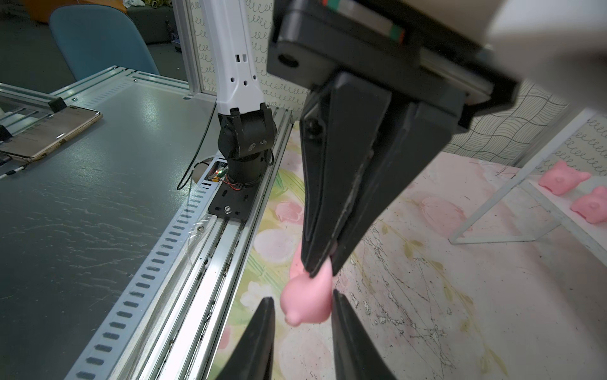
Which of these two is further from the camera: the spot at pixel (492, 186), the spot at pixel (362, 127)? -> spot at pixel (492, 186)
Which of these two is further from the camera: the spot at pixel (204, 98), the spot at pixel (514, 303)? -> spot at pixel (204, 98)
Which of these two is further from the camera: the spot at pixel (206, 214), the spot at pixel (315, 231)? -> spot at pixel (206, 214)
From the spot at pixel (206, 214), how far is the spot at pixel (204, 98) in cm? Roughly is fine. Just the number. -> 41
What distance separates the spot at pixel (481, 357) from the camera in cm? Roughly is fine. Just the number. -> 29
